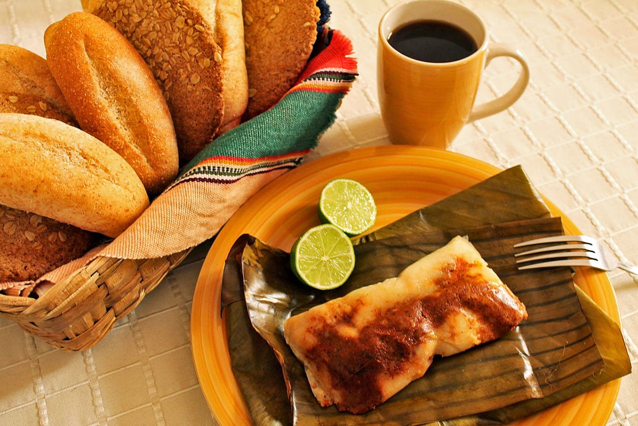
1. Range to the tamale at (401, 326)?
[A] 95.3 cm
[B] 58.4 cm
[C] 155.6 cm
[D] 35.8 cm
B
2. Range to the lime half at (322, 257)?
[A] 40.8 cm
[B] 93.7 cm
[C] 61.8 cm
C
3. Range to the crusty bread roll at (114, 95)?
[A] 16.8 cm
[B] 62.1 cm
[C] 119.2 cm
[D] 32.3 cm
B
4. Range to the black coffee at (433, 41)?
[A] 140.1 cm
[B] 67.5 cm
B
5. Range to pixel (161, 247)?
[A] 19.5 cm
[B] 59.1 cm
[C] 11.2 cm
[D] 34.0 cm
B
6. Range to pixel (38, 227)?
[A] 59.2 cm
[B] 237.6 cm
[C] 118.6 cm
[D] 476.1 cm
A
